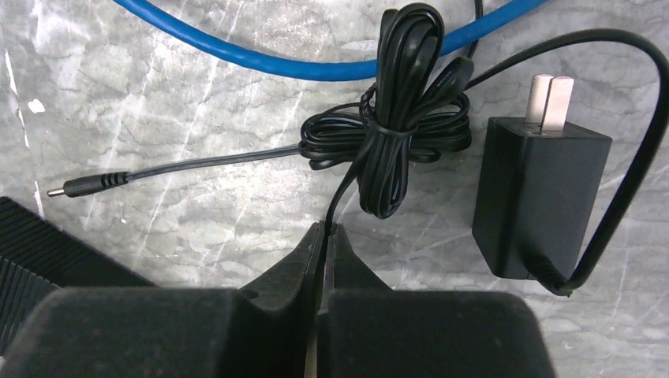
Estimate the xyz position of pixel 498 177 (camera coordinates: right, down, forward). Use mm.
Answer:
(53, -3, 114)

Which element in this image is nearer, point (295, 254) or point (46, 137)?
point (295, 254)

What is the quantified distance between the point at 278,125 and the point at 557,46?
0.105 meters

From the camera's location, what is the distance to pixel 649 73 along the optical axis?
0.386 ft

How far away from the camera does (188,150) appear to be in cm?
14.7

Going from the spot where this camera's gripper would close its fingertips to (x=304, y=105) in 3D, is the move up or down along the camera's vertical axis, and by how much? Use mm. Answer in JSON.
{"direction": "up", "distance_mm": 51}

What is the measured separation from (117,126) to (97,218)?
0.051m

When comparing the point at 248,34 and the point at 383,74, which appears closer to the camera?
the point at 383,74

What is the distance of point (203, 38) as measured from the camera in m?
0.110

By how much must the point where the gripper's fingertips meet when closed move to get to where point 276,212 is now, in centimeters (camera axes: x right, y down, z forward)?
(-2.3, -0.8, 0.4)

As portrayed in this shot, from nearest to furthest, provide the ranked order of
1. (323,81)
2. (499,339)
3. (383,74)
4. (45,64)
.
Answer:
(499,339)
(383,74)
(323,81)
(45,64)

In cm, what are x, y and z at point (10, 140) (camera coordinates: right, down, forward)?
(-15.1, -2.1, 15.5)

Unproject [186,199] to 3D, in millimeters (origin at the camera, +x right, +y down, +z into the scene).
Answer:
(-70, 6, 156)

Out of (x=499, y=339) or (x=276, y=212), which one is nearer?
(x=499, y=339)

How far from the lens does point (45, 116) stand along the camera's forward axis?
0.488 feet

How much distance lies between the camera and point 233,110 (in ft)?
0.454

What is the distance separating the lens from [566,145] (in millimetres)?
96

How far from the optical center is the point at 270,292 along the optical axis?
0.075m

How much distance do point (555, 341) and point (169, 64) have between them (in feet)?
0.692

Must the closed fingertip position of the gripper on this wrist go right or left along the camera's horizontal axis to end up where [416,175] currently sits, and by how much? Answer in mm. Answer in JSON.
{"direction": "right", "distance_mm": 36}

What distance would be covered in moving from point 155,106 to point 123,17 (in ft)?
0.113

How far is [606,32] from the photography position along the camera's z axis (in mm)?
114

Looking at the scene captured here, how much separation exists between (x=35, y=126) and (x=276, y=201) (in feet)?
0.371

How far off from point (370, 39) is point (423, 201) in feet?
0.219

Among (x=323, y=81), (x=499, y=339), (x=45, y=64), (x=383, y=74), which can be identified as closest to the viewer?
(x=499, y=339)

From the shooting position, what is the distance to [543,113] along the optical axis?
10.5cm

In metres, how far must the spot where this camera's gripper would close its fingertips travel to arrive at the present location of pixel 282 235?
0.023
